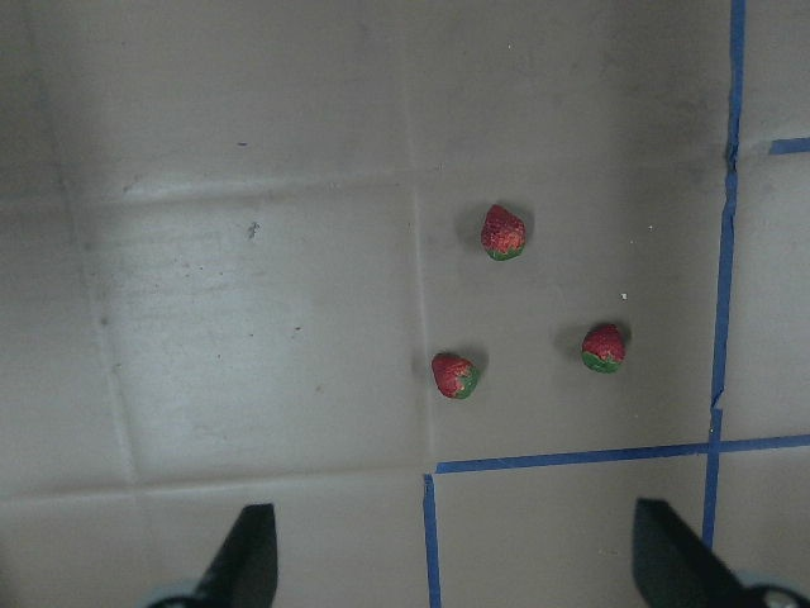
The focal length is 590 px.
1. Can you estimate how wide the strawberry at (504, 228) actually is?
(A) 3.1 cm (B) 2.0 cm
A
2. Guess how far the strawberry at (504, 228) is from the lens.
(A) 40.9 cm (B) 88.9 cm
A
